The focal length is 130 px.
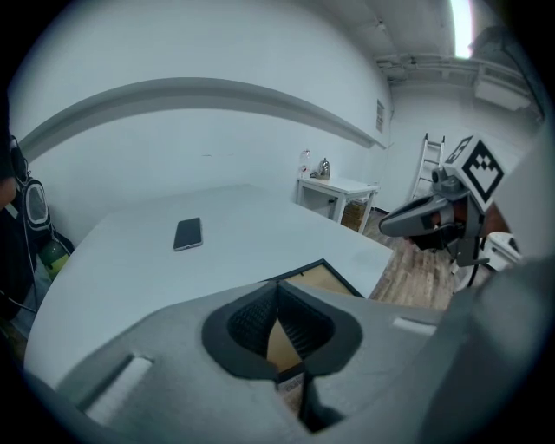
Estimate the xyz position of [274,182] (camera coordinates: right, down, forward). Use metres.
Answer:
(-0.040, -0.336, 1.197)

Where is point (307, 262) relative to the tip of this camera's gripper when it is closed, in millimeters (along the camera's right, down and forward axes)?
(56, 45, 171)

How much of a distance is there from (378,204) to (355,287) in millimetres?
3267

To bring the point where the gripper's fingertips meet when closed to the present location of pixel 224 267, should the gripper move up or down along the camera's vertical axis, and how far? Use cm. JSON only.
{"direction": "down", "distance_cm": 5.0}

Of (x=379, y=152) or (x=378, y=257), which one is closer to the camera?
(x=378, y=257)

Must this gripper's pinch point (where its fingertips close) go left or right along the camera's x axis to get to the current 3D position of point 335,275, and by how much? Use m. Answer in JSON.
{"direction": "right", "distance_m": 0.104}

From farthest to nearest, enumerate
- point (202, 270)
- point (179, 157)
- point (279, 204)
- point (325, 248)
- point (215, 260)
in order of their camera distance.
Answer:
point (179, 157)
point (279, 204)
point (325, 248)
point (215, 260)
point (202, 270)

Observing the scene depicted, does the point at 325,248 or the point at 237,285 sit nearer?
the point at 237,285

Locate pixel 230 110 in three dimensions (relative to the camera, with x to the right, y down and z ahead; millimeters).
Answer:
(-345, -769, 745)

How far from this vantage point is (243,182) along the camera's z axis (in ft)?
3.38

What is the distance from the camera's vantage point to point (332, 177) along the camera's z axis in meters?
1.60

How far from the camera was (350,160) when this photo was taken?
1.73m

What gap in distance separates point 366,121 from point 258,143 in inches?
64.68

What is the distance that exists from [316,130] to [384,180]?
2229 millimetres

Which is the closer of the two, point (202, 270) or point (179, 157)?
point (202, 270)

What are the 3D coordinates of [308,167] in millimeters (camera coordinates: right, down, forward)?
(303, -520, 1277)

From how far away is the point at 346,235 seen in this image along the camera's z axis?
380 mm

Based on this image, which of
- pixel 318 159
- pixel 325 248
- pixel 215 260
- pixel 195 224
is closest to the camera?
pixel 215 260

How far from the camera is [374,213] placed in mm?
2575

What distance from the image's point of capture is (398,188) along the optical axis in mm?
2160

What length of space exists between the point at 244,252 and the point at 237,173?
32.94 inches

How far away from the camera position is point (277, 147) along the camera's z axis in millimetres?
1064

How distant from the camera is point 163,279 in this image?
0.651 feet

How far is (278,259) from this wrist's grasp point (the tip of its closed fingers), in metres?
0.18

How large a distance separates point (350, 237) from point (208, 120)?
1056 millimetres

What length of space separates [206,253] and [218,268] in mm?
61

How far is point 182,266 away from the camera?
0.24 m
